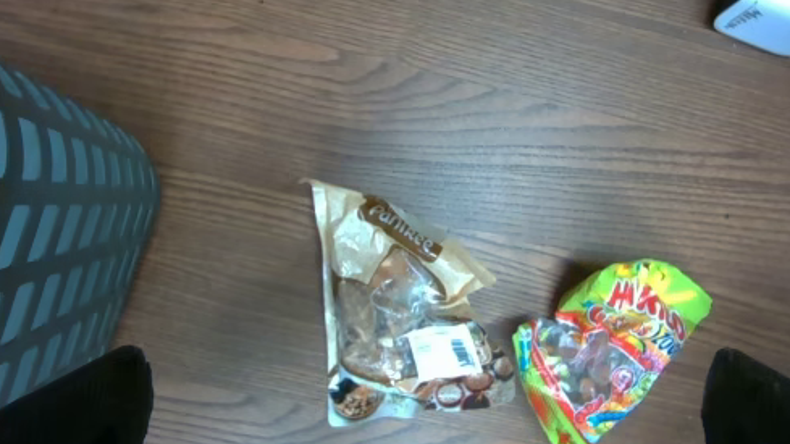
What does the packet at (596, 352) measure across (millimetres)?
93 mm.
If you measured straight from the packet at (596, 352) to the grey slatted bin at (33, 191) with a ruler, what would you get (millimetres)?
370 mm.
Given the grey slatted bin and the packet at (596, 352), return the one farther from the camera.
The packet.
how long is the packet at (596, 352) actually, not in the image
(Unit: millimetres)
157 mm.
